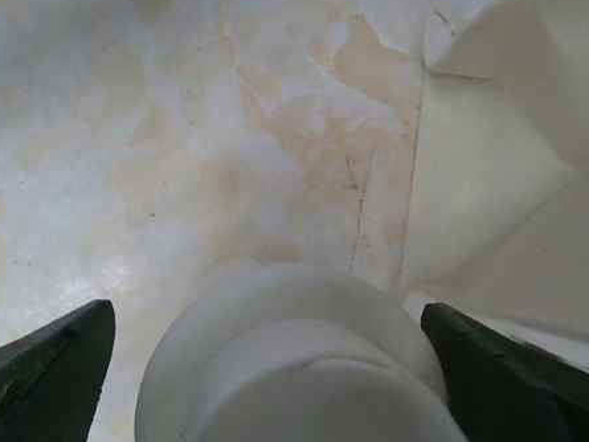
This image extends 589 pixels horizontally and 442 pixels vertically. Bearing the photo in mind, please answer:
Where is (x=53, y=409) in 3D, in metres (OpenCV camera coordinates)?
(-0.052, 0.041, 0.109)

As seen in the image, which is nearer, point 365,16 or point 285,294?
point 285,294

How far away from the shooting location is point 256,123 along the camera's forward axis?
228 millimetres

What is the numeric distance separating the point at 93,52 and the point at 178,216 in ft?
0.255

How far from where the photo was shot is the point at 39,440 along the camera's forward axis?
10.2 cm

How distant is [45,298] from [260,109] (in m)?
0.123

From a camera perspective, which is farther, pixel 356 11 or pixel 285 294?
pixel 356 11

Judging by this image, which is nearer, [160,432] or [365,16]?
[160,432]

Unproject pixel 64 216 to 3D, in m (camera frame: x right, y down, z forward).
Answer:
(-0.098, -0.002, 0.219)

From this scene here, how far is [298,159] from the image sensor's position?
23.1 centimetres

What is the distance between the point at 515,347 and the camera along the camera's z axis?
106mm

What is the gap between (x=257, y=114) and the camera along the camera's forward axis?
22.8 centimetres

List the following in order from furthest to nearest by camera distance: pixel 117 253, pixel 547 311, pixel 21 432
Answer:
pixel 117 253, pixel 547 311, pixel 21 432

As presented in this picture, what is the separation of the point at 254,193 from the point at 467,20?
0.409 feet

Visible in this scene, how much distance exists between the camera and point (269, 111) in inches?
8.99

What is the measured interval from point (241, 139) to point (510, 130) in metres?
0.124

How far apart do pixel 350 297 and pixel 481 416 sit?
3.6cm

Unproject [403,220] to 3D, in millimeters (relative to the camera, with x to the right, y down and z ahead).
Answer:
(49, 0, 237)

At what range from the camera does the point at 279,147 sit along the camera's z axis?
0.229m

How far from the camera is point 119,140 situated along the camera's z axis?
0.221 meters

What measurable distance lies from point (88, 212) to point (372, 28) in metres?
0.148

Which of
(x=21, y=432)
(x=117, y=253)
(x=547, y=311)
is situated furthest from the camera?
(x=117, y=253)

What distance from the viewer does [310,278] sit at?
0.109 m
